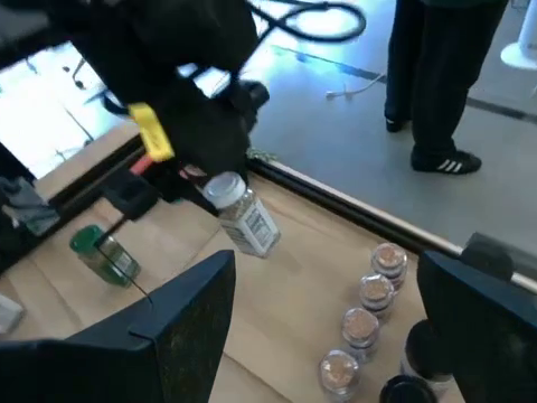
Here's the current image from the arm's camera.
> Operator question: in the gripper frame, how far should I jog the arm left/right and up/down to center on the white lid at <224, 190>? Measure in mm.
Left: 84 mm / down: 64 mm.
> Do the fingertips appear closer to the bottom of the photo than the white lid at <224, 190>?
Yes.
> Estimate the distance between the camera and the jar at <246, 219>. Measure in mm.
About 398 mm.
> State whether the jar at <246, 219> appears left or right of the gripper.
Left.
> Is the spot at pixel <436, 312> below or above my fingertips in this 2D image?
Below.
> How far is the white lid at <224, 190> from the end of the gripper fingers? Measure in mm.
About 281 mm.
